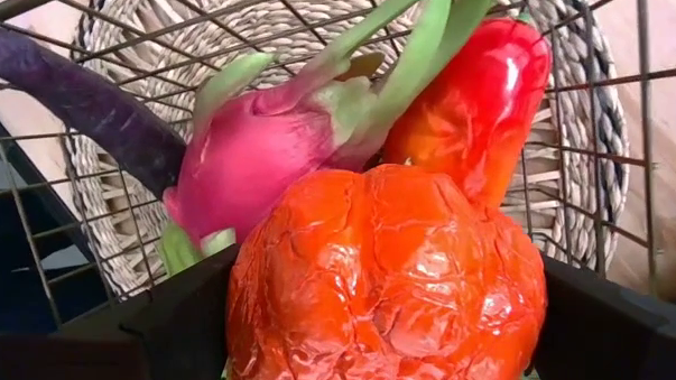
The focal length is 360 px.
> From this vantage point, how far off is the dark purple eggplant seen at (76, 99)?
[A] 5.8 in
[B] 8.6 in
A
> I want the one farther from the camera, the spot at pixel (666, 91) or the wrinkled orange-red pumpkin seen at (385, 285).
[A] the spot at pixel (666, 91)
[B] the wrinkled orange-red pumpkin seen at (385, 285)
A
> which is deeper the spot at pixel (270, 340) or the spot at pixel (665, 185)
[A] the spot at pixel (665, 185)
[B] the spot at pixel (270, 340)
A
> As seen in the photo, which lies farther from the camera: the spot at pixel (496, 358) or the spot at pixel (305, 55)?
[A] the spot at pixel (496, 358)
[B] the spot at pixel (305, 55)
B
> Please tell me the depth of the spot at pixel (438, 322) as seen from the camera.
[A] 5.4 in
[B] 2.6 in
B
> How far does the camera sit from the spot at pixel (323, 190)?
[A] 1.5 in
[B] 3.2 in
B
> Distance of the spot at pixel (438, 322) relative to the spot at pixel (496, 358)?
0.6 in
